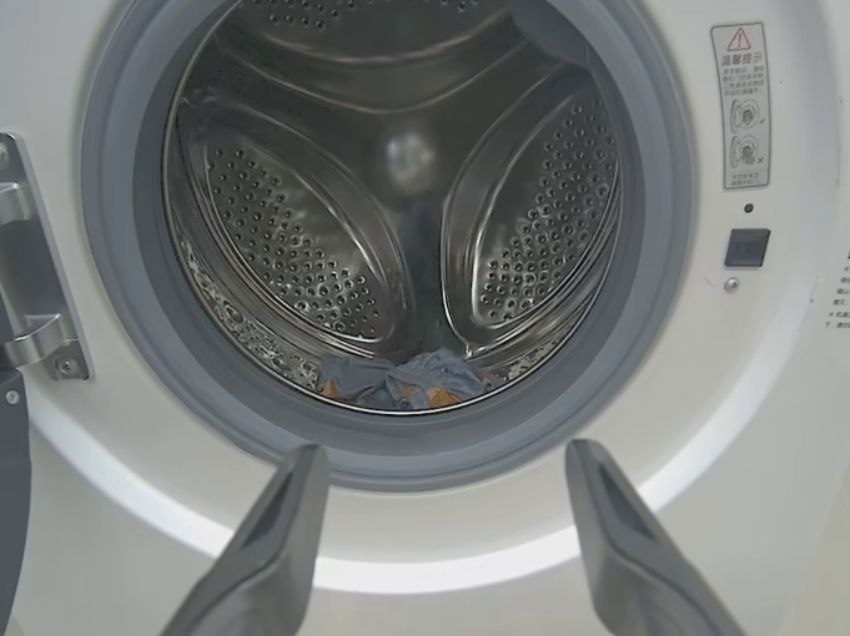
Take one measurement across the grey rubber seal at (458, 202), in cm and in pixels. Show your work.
Real size: about 31.5 cm
Endpoints: (83, 202), (697, 202)
Size in pixels = 697 - 83 = 614 px
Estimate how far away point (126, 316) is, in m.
0.344
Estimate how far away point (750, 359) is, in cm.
34.6
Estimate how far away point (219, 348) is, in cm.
37.6
